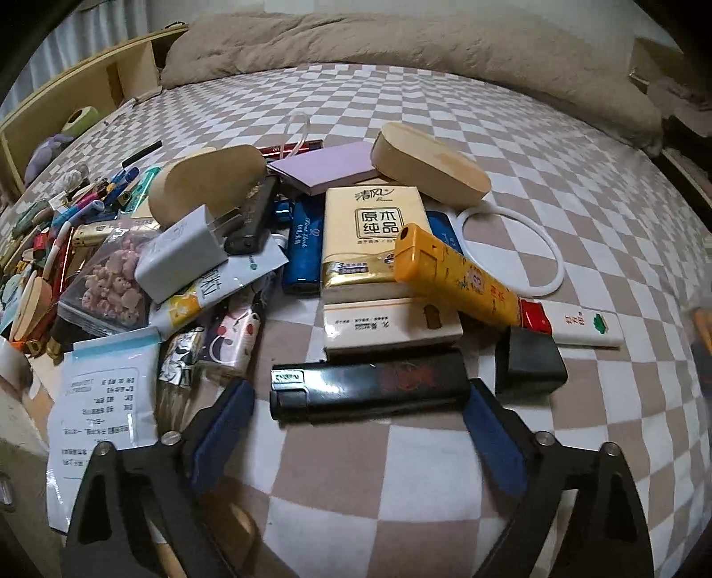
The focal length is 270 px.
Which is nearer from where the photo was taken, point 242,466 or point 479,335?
point 242,466

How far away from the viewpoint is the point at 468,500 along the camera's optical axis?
80 mm

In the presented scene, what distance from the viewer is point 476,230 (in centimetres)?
17.0

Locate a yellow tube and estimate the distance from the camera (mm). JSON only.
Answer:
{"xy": [456, 276], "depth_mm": 107}

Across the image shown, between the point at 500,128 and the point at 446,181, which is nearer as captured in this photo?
the point at 446,181

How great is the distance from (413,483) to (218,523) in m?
0.078

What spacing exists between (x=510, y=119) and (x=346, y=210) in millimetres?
444

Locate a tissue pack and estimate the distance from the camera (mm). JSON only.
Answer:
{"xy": [363, 238], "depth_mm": 126}

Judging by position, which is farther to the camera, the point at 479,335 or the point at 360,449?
the point at 479,335

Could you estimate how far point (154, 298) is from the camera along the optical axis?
0.382ft

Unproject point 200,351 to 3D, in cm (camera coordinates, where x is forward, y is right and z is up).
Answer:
(11.3, -7.4, -2.1)

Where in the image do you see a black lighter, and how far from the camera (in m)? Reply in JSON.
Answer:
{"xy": [370, 385], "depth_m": 0.103}

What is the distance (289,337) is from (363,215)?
7.1 cm

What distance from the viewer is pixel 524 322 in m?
0.119

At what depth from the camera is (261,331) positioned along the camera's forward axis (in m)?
0.125

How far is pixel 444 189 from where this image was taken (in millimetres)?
171

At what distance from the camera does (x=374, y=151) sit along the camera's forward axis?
164 millimetres

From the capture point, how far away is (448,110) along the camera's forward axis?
1.110ft

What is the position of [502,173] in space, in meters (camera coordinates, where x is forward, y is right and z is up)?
(0.224, 0.143, 0.133)

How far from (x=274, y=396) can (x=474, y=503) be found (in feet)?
0.297
